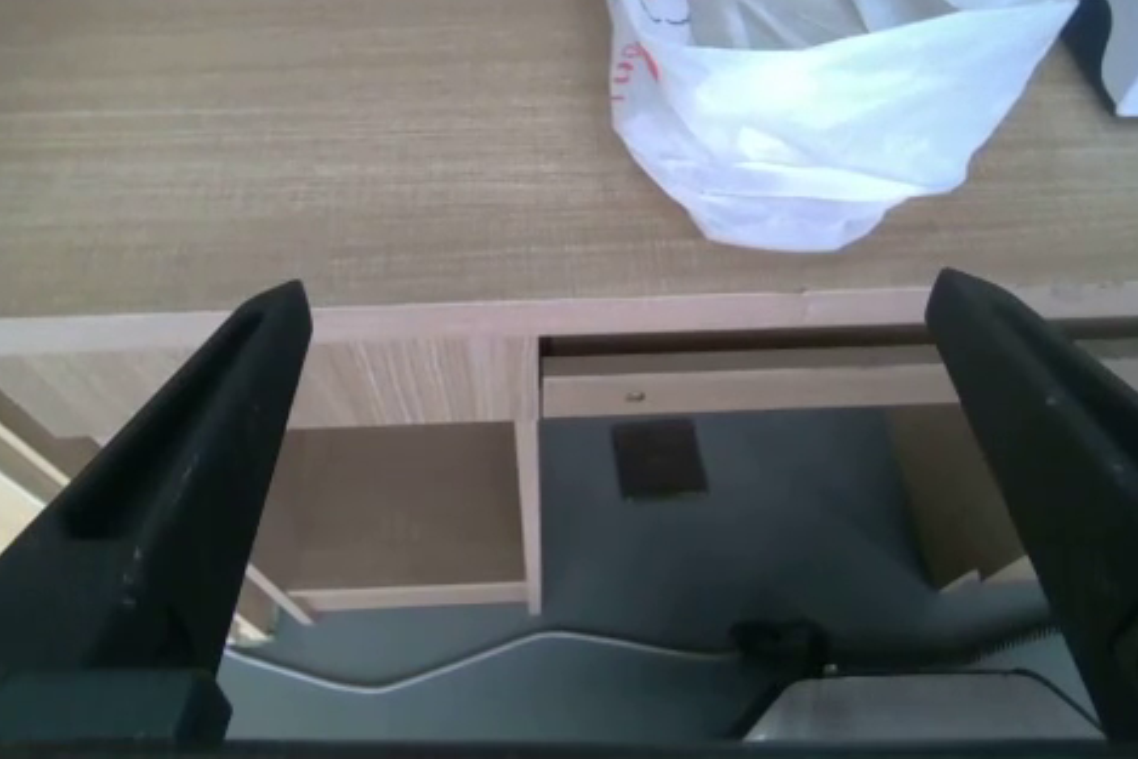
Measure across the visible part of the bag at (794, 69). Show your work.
True size ~ 17.9 cm
Edge pixels: (612, 69), (1034, 69)
Apparent size = 1034 - 612 = 422 px
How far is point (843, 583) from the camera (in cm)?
98.0
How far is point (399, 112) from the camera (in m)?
0.413
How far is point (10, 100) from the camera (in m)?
0.411
